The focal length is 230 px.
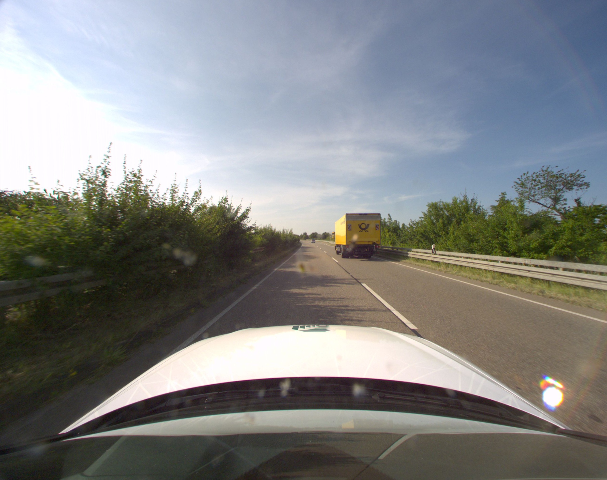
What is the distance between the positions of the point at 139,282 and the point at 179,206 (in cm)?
183

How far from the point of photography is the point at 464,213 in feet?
60.8

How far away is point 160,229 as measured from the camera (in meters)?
4.86

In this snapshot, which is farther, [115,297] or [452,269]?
[452,269]

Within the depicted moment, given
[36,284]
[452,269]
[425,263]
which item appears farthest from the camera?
[425,263]

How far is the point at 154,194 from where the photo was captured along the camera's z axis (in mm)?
5393

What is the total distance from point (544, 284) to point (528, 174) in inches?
997

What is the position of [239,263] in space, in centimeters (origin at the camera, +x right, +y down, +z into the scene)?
(-329, 121, 1101)

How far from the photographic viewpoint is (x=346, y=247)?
17.7 metres

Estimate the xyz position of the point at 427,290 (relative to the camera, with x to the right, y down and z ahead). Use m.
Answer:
(3.65, 1.54, 6.89)

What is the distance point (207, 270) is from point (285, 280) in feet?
9.25

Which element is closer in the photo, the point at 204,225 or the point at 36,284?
the point at 36,284

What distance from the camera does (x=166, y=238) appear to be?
517 centimetres

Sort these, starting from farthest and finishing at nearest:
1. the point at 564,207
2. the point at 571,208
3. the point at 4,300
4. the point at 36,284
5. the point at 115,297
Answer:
the point at 564,207 → the point at 571,208 → the point at 115,297 → the point at 36,284 → the point at 4,300

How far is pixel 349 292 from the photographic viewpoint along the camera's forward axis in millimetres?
6550

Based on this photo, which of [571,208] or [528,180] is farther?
[528,180]

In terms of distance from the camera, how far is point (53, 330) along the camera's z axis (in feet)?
10.7

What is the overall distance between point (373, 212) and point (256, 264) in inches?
331

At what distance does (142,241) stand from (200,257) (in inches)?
87.5

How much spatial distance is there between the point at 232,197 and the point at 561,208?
27902 mm

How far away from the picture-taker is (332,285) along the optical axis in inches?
303

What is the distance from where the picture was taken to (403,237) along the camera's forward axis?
28.5 m

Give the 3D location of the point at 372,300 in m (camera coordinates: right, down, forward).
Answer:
(1.66, 1.56, 5.85)
